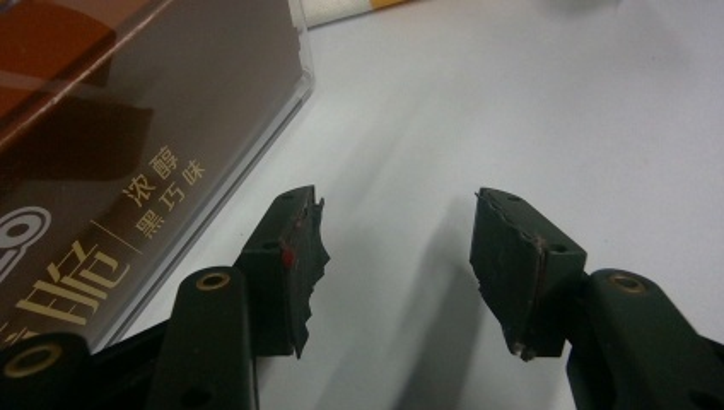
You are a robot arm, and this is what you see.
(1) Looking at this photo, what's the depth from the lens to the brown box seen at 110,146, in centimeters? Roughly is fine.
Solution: Depth: 8 cm.
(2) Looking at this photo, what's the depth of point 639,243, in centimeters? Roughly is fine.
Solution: Depth: 11 cm.
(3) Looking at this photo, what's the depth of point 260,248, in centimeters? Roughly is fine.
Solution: Depth: 7 cm.
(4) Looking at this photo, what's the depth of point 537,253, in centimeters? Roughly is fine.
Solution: Depth: 7 cm.
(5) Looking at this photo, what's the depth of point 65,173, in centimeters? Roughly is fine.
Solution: Depth: 7 cm.
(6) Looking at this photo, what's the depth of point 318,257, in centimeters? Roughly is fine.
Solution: Depth: 10 cm.
